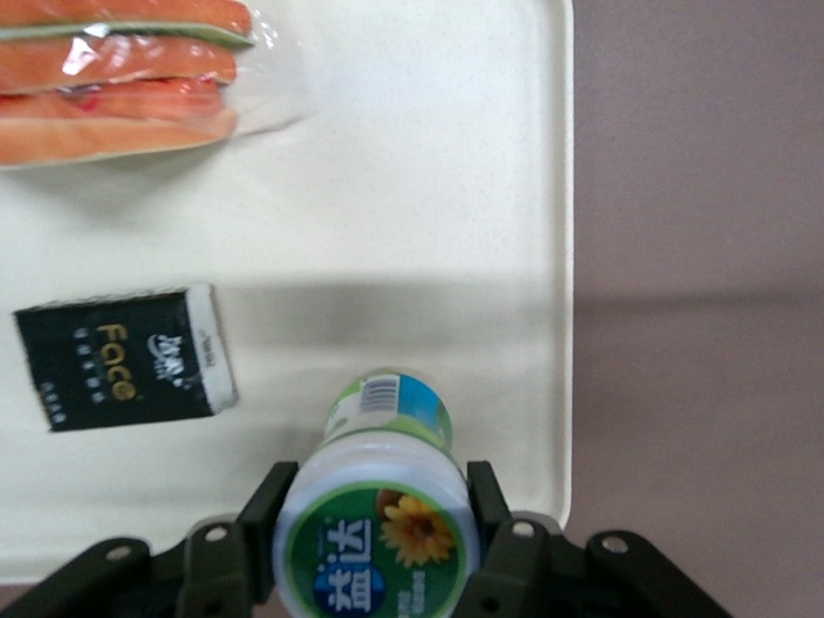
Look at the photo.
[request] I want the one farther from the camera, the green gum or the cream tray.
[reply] the cream tray
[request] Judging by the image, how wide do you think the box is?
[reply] about 5.1 centimetres
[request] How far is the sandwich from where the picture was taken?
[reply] about 15.0 centimetres
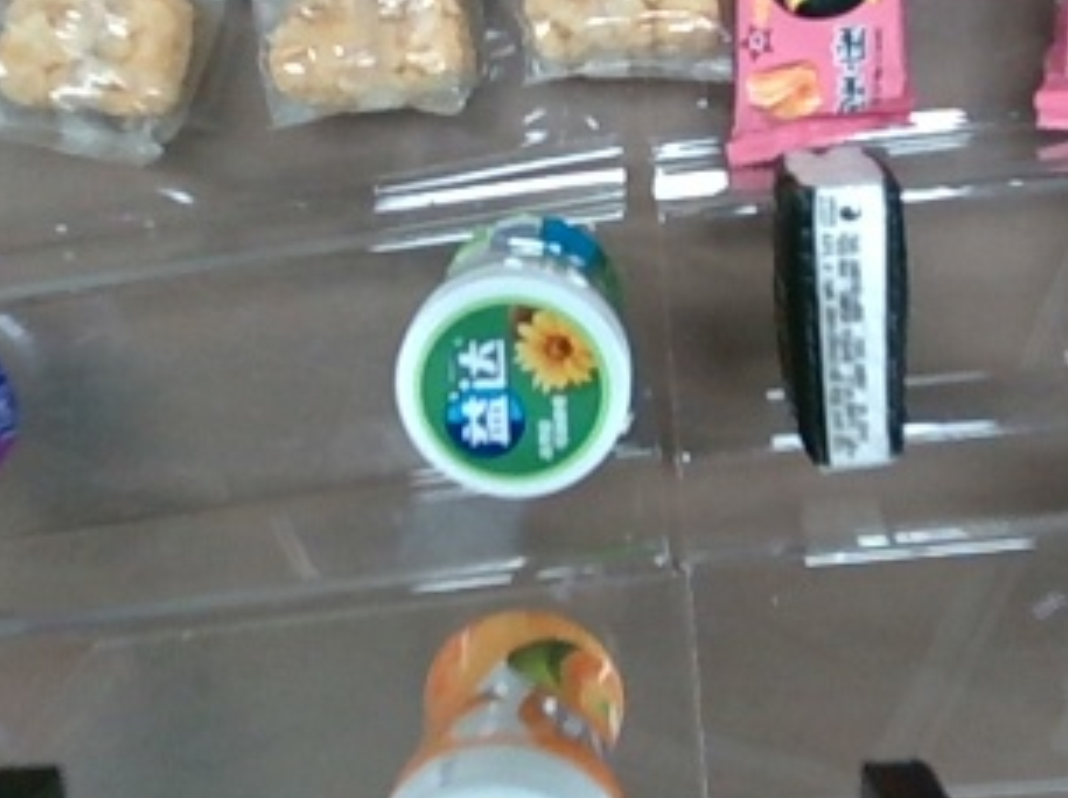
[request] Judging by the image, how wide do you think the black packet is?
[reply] about 3.3 centimetres
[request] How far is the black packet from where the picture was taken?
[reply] about 33.9 centimetres
